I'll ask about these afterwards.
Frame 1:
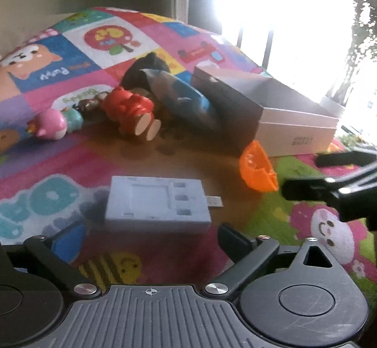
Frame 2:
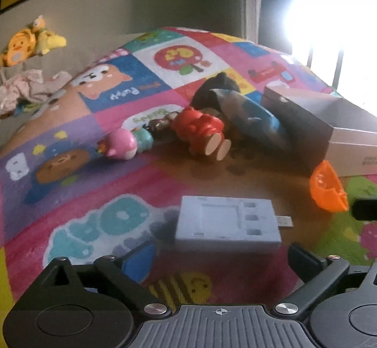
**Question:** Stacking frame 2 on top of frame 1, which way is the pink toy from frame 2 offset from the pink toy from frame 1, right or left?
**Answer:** right

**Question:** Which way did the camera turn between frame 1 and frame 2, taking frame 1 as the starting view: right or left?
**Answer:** left

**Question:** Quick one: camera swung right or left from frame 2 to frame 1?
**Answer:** right

